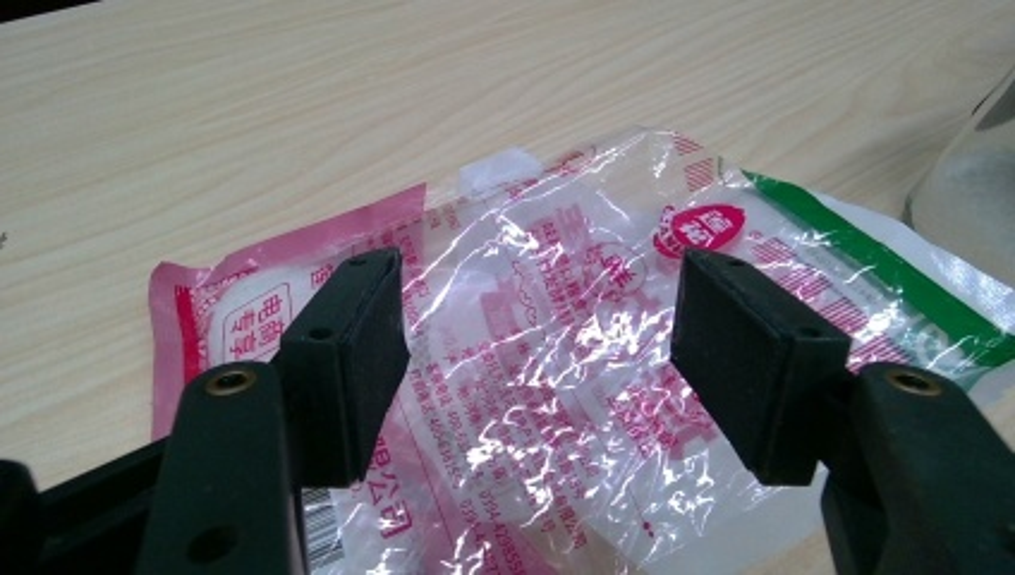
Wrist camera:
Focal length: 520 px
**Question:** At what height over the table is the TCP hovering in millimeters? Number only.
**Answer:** 67

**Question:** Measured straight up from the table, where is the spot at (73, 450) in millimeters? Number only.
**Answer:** 0

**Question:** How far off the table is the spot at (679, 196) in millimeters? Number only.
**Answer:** 44

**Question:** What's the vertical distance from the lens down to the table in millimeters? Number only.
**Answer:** 157

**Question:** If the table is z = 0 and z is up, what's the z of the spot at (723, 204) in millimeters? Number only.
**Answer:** 40

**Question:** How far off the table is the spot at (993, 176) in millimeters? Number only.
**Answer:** 37

